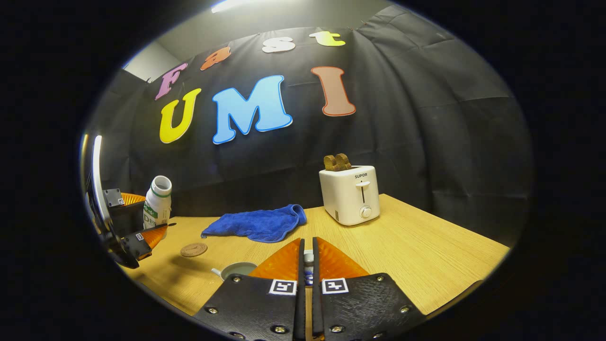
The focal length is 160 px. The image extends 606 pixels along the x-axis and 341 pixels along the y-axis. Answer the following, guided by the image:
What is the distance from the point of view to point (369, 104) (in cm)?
57.2

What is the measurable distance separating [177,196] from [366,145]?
0.99 meters

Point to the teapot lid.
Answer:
[307,265]

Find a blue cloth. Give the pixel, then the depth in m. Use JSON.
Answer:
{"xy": [258, 223], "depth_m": 0.491}

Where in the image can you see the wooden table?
[426, 256]

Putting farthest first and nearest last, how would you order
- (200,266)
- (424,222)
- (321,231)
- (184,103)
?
(184,103) → (321,231) → (424,222) → (200,266)

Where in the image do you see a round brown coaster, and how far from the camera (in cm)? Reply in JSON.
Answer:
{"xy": [194, 249], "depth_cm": 32.7}

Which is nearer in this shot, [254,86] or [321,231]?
[321,231]

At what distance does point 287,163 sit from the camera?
62.6cm

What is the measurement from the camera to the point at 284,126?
1.946 ft

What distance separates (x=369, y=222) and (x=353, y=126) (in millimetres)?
459

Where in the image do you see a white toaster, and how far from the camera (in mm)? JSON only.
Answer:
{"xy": [352, 194], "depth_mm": 363}

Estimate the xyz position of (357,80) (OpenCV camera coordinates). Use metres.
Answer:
(0.272, -0.565, 0.548)

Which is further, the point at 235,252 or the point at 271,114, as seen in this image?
the point at 271,114

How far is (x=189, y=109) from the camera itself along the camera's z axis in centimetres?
55.1

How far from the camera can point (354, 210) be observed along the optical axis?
371 mm

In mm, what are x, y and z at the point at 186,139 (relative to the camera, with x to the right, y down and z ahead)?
(-570, -264, 594)

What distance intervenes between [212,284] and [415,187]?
0.83 meters

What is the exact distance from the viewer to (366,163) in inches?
24.85

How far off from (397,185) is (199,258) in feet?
2.67

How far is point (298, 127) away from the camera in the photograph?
59.6 centimetres

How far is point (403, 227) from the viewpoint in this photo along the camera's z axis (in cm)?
30.0
